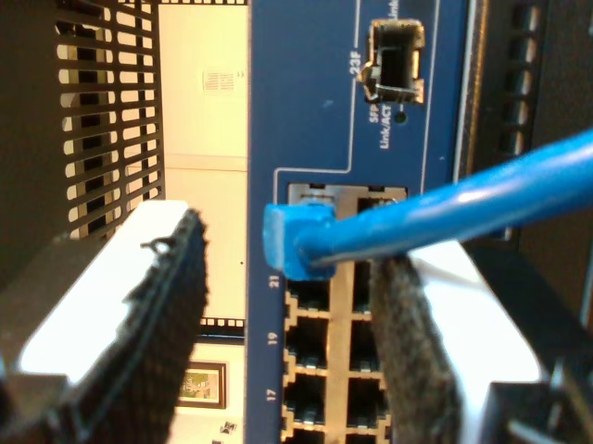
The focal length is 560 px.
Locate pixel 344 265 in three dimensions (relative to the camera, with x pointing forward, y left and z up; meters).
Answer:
(0.125, -0.009, -0.010)

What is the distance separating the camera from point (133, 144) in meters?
0.451

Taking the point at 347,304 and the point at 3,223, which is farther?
the point at 3,223

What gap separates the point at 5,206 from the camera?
0.944 feet

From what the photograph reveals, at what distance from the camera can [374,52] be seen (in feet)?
0.371

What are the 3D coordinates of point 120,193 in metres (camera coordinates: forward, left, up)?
(0.427, 0.137, 0.020)

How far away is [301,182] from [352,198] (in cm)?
1.2

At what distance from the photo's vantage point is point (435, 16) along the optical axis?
11.1 centimetres

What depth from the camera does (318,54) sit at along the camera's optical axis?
4.50 inches

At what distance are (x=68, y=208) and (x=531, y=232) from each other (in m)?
0.305

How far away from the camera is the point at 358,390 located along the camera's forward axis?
13.5 centimetres

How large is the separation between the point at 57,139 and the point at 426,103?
0.914 feet

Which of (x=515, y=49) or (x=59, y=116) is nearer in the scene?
(x=515, y=49)

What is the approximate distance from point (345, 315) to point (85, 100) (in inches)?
11.69

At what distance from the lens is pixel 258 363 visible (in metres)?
0.132

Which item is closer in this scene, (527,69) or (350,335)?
(527,69)

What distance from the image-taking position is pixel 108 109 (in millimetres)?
397

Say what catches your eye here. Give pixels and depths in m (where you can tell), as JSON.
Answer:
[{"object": "blue switch", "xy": [315, 111], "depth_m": 0.117}, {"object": "blue cable", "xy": [463, 200]}]
